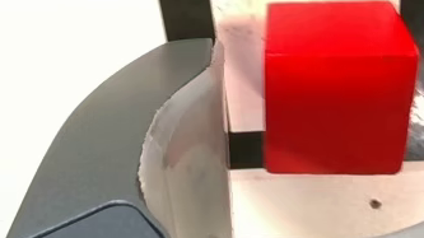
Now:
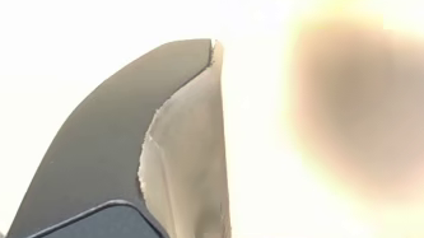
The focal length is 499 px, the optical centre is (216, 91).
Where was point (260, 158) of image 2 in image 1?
out of view
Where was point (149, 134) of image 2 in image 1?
moved
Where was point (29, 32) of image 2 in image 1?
out of view
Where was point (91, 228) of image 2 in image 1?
on the gripper
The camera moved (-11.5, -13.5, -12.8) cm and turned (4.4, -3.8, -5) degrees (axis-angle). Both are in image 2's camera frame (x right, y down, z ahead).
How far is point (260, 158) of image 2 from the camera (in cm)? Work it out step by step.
Same point in image 1: out of view, so can't triangulate
Depth by eye ~ 27.8 cm
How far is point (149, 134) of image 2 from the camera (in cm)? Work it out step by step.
Same point in image 1: it moved, so can't triangulate
Depth by eye ~ 8.5 cm
